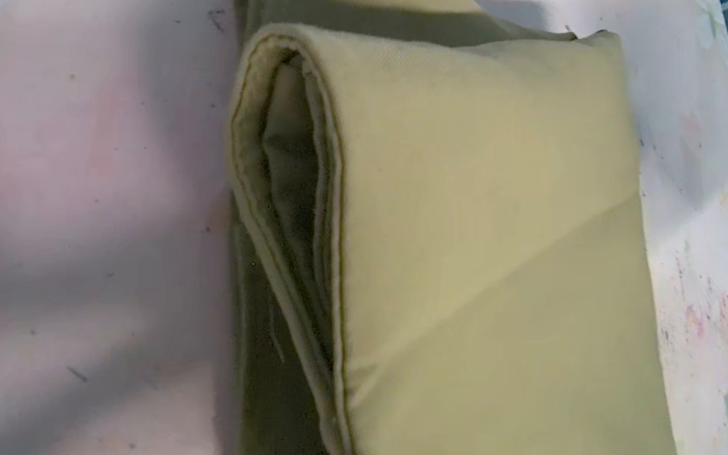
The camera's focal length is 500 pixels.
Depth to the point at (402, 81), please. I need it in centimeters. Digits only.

10.4

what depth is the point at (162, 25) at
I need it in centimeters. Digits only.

13.4

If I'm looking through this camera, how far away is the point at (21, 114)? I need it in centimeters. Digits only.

11.2

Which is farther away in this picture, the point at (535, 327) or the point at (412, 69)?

point at (535, 327)

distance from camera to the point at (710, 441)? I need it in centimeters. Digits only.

34.3

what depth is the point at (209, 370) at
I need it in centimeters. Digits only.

13.5

